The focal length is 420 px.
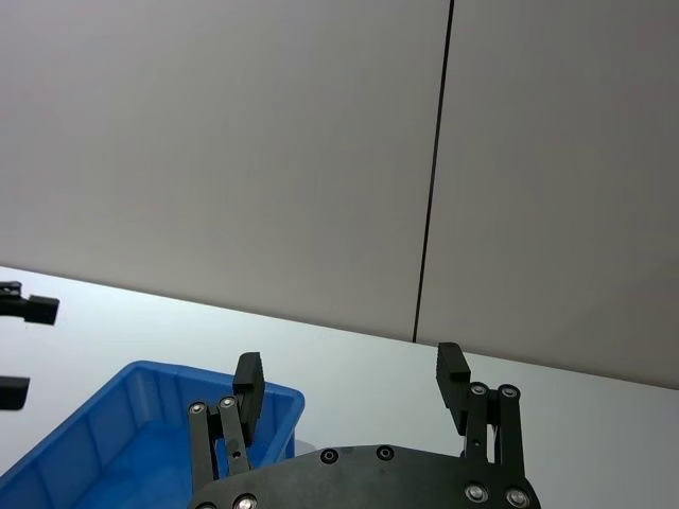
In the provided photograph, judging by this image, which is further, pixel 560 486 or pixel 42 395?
pixel 42 395

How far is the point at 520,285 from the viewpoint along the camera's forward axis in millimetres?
502

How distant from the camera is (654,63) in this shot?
0.389m

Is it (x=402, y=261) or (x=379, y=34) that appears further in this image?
(x=402, y=261)

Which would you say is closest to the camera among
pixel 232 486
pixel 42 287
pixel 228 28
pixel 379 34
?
pixel 232 486

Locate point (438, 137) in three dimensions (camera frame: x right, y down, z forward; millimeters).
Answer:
(113, -132, 466)

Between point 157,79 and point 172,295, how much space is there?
314 mm

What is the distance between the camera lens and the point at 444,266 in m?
0.518

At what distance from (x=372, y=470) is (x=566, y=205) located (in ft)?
1.432

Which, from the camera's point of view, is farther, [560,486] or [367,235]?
[367,235]

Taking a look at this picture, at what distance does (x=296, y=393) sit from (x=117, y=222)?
1.416ft

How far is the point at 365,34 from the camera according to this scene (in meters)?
0.446

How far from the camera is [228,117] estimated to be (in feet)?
1.704

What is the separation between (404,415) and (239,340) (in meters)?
0.236

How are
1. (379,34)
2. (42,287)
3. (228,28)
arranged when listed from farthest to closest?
(42,287), (228,28), (379,34)

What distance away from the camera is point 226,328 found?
22.67 inches

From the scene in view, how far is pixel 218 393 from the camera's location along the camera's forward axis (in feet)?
1.247

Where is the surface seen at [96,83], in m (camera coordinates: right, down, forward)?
(-0.320, -0.228, 0.549)

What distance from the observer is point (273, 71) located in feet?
1.592

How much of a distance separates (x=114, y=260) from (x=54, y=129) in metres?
0.205

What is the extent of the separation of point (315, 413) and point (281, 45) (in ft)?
1.344

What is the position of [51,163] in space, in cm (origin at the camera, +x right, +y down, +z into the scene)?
(-42.7, -13.6, 61.7)

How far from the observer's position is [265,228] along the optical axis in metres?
0.564
